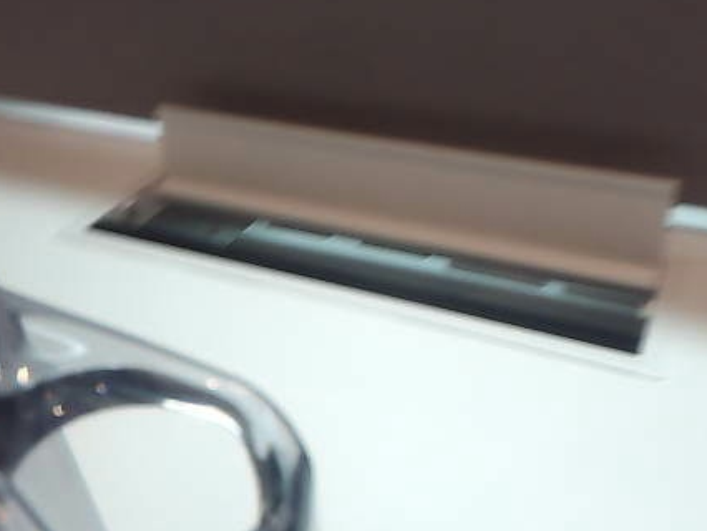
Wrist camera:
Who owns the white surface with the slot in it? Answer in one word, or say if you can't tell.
Unknown
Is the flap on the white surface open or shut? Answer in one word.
Open
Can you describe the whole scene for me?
A pale, whitish surface has a long, narrow slot cut into it, with a raised flap along one side and dark parts inside. A shiny, see-through curved piece, probably part of the gripper, is at the lower left. The background at the top is dark brown, and the picture is somewhat blurry.
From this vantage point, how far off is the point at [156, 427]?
368 mm
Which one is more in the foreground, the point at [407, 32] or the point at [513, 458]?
the point at [513, 458]
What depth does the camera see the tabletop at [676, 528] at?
293 mm
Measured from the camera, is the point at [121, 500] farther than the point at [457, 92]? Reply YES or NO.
NO
